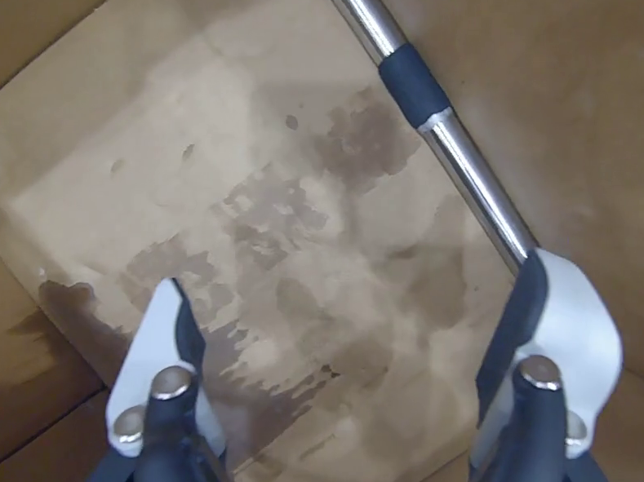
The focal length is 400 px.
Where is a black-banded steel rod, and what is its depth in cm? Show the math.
Location: (403, 69)
Opposite edges: (378, 69), (412, 46)
Span in the image = √((412 − 378)² + (69 − 46)²) = 41 px
Real span ≈ 1.8 cm
Depth = focal length × real span / span in the image = 400 × 1.8 / 41 = 17.6 cm
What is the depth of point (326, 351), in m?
0.203
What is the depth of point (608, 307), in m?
0.168
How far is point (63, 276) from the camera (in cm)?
19.1
